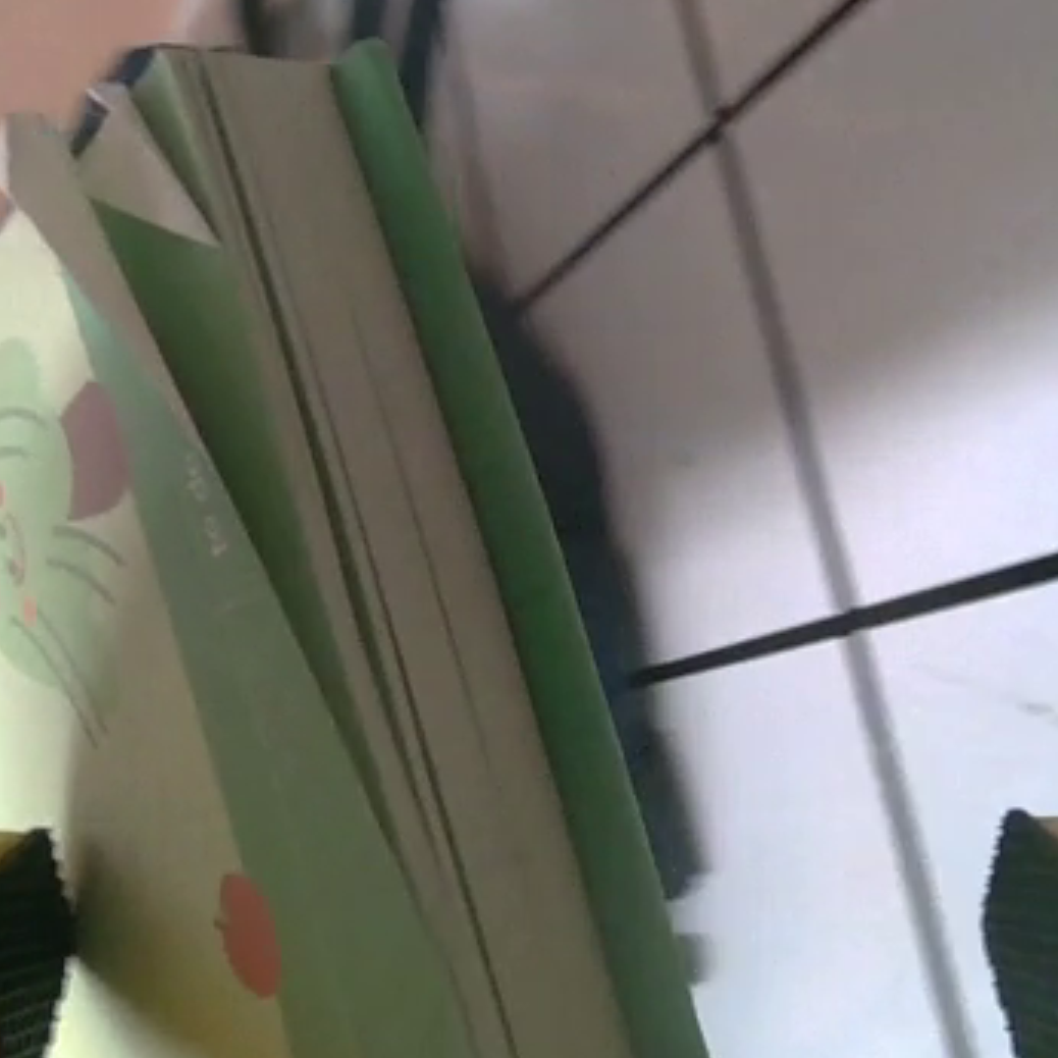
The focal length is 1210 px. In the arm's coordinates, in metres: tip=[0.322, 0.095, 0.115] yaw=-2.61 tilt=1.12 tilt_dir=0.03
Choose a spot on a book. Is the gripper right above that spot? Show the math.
Book: pixel (172, 570)
Spot straight below the gripper: (527, 889)
Gap right in the image ≈ -0.003 m
Gap up in the image ≈ 0.027 m
Image right, in the arm's axes = (cos(yaw), sin(yaw)) = (cos(-2.61), sin(-2.61)) = (-0.862, -0.507)
Image up, in the arm's axes = (-sin(yaw), cos(yaw)) = (0.507, -0.862)
Move = gap right × image right + gap up × image up = -0.003 × (-0.862, -0.507) + 0.027 × (0.507, -0.862) = (0.016, -0.022) m
New position = tip + move = (0.322, 0.095) + (0.016, -0.022) = (0.338, 0.073) m
Length of the move = √(0.016² + (-0.022)²) = 0.027 m
Lined up (within 0.02 m)? 0.027 ≥ 0.02, so no
